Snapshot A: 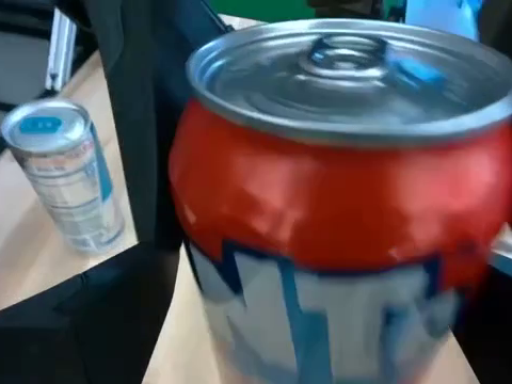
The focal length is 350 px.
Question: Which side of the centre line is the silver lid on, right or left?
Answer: left

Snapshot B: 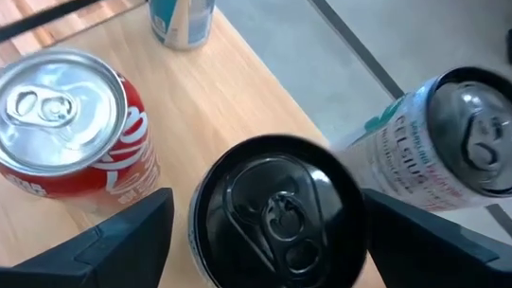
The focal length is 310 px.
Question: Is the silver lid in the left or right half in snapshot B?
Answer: left

